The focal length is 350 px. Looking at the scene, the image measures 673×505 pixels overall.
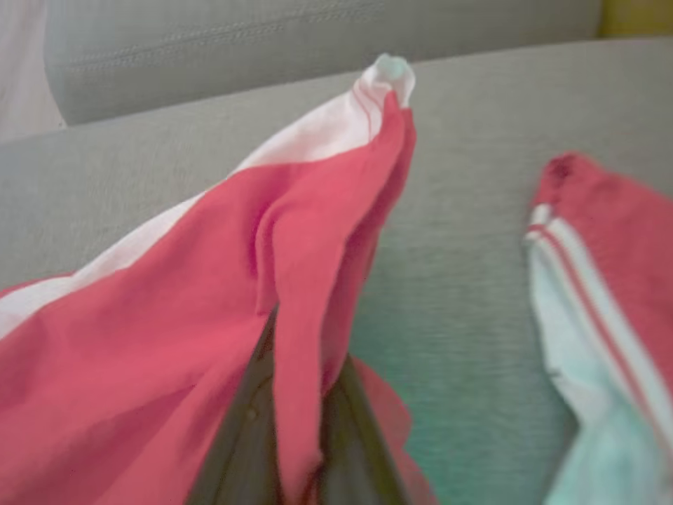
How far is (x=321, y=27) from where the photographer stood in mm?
303

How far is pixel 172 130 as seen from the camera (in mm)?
220

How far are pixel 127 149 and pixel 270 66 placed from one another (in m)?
0.159

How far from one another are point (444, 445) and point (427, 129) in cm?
15.7

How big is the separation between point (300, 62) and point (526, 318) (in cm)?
28.0

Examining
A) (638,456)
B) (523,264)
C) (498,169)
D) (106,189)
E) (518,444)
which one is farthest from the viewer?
(106,189)

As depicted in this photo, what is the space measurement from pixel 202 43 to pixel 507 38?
0.265m

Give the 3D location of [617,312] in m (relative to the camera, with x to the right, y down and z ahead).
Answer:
(0.103, 0.022, 0.134)

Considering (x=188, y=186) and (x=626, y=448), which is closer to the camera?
(x=626, y=448)

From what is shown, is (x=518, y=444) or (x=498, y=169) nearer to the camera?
(x=518, y=444)

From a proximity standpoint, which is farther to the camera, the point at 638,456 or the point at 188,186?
the point at 188,186

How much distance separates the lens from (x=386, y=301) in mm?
155

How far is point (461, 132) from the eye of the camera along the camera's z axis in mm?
197

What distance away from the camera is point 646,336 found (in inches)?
5.03

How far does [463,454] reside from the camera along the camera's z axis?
12.9 cm

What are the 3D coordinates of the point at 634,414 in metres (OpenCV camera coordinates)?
(0.096, 0.052, 0.115)

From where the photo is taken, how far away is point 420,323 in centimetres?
15.0

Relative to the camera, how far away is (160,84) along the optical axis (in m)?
0.320

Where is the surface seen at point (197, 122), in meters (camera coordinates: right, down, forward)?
(-0.090, -0.084, 0.220)

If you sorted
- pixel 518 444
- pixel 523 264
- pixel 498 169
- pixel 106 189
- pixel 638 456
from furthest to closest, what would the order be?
pixel 106 189 → pixel 498 169 → pixel 523 264 → pixel 518 444 → pixel 638 456

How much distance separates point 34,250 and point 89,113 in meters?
0.217

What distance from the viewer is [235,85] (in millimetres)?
323

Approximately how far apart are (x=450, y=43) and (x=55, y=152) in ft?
1.062
